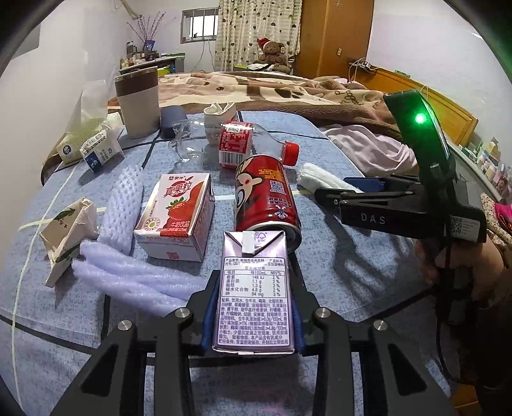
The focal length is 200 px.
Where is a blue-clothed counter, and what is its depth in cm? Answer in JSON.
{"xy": [352, 256], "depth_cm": 16.5}
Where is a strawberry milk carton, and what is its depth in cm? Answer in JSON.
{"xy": [178, 214], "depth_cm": 14.0}
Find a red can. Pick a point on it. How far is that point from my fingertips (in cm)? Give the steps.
Where the fingertips would meet: at (253, 275), depth ≈ 13.1 cm
Red can: at (267, 198), depth ≈ 13.6 cm
Forward = object depth - fingertip depth = 13.6 - 13.1 = 0.5 cm
Right of the fingertips ≈ 1.0 cm
Down from the fingertips ≈ -5.3 cm
Total distance = √(forward² + right² + down²) = √(0.5² + 1.0² + (-5.3)²) = 5.4 cm
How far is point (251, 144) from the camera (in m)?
0.21
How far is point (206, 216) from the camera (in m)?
0.16
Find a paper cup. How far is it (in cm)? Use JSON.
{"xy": [221, 118], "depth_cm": 20.9}
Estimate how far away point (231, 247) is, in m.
0.11
